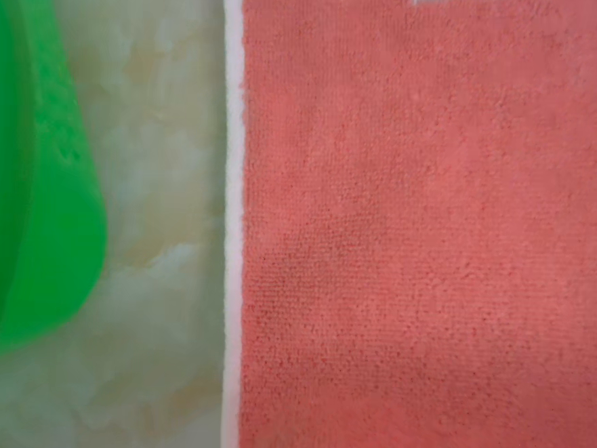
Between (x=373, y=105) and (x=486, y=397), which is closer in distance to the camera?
(x=486, y=397)

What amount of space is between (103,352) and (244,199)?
0.239 ft

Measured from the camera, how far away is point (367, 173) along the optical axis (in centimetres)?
14.0

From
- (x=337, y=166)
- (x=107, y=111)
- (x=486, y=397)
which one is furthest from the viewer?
(x=107, y=111)

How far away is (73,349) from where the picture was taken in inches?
6.10

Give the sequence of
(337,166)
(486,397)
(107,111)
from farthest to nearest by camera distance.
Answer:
(107,111)
(337,166)
(486,397)

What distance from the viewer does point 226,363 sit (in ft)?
0.45

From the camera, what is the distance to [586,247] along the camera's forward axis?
12.9 centimetres

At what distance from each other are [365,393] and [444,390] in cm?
2.1

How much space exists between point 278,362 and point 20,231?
87 millimetres

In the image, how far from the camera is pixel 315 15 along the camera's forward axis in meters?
0.15

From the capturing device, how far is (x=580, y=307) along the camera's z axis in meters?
0.12

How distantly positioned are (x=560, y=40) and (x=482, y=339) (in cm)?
8.2

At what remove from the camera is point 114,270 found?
0.16m

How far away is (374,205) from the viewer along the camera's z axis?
0.453 feet

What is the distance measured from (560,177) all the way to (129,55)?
14.6 centimetres

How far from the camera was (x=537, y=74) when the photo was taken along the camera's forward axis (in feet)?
0.47

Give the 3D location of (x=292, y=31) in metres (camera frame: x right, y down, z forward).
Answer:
(-0.003, -0.056, 0.155)

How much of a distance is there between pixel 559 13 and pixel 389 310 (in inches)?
3.61

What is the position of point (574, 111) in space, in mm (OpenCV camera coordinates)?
(75, -27, 138)

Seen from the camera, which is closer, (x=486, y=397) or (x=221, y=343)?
(x=486, y=397)

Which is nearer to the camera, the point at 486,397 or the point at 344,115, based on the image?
the point at 486,397

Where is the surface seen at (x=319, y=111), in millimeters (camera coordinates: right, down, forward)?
(5, -31, 147)
